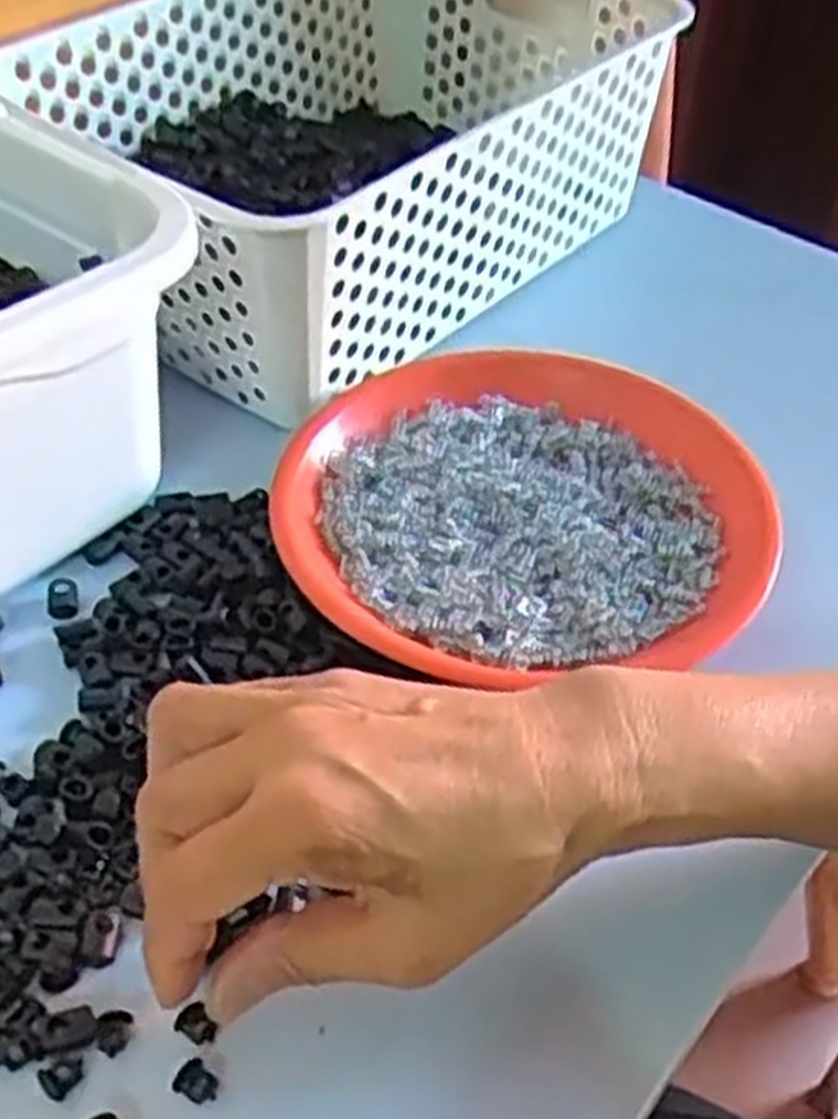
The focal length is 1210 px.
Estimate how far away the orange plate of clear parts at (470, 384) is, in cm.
49.6
